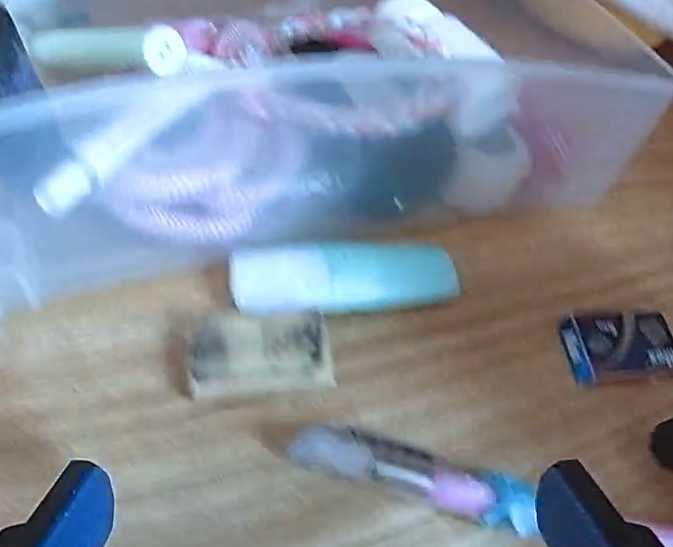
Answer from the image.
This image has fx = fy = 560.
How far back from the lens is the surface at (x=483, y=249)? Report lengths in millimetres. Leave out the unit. 205
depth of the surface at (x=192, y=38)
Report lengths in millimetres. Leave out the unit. 206
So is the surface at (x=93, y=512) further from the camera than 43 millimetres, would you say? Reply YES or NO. YES
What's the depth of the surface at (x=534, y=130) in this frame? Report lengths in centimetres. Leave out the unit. 17.5
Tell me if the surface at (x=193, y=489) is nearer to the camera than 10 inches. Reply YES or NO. YES
